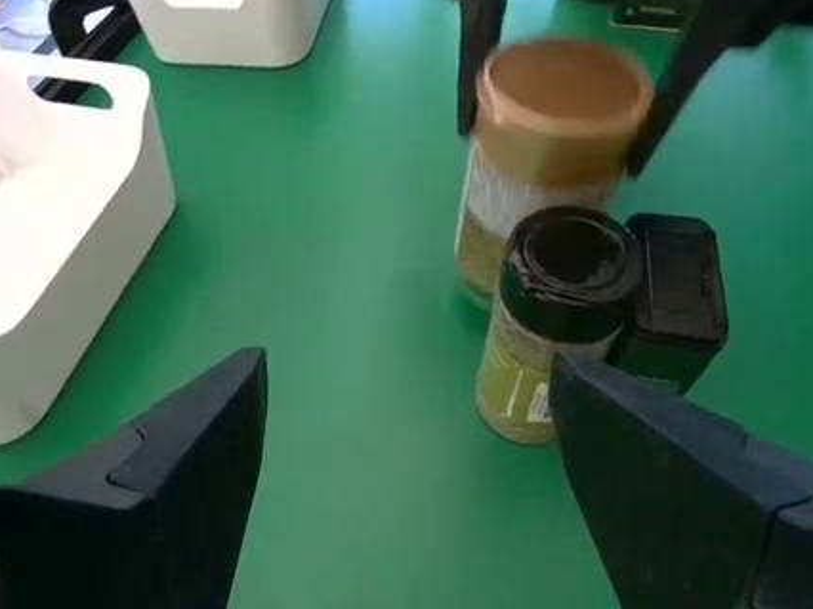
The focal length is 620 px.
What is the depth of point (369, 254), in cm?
33.9
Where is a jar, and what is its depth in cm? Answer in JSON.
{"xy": [571, 264], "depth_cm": 19.6}
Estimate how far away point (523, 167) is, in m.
0.21
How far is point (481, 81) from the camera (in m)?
0.22
